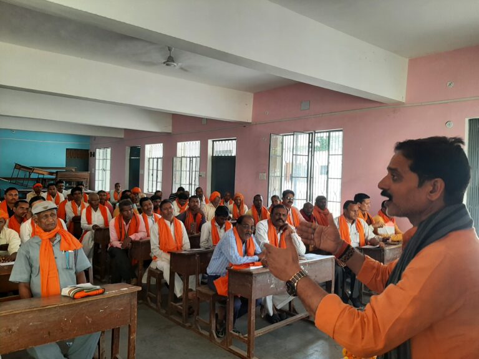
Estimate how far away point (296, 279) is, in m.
0.94
